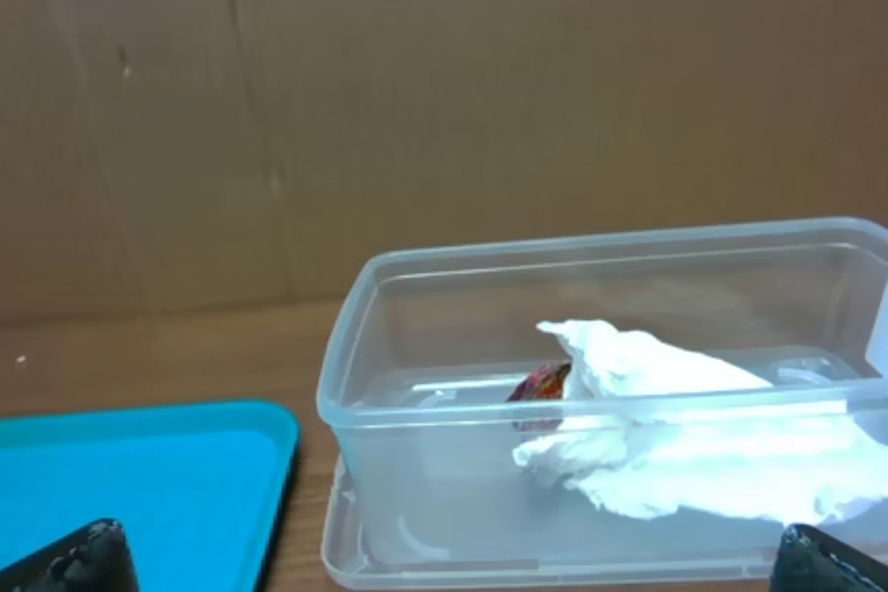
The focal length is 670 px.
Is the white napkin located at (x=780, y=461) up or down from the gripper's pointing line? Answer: down
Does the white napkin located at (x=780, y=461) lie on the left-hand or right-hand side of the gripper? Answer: right
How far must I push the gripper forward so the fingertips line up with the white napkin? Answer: 0.202 m
